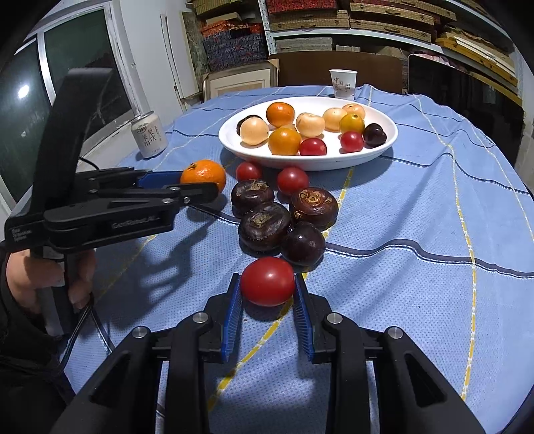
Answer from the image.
The red tomato — how wide is it in reality (inches)?
1.2 inches.
How far is the counter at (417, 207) from the red tomato at (268, 280) (inches)?
5.8 inches.
